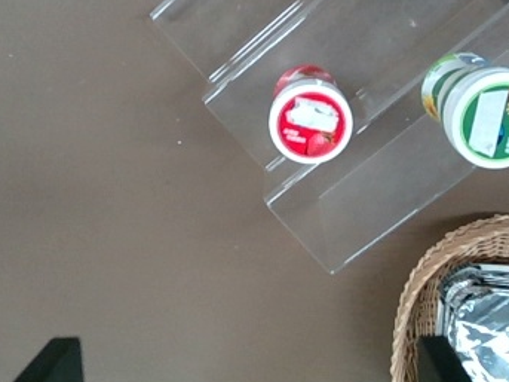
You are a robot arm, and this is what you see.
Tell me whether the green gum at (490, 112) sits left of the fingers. no
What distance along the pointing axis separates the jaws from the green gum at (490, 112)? 16.4 cm
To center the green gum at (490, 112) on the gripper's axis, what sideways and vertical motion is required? 11.8 cm right and 5.0 cm up
